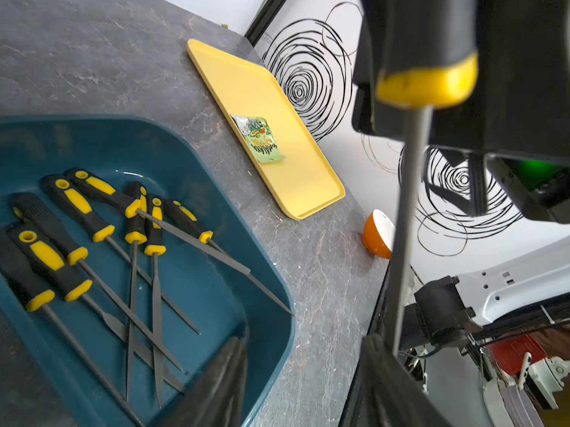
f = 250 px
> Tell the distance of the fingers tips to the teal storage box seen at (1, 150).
About 240 mm.
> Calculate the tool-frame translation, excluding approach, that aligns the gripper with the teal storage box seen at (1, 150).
Left by 210 mm / up by 39 mm.
